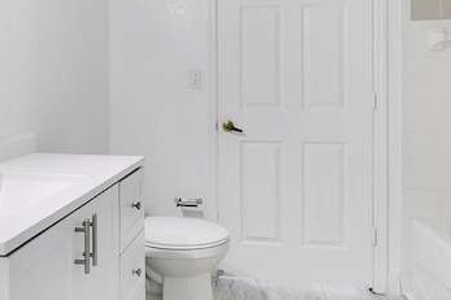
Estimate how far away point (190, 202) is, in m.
2.484
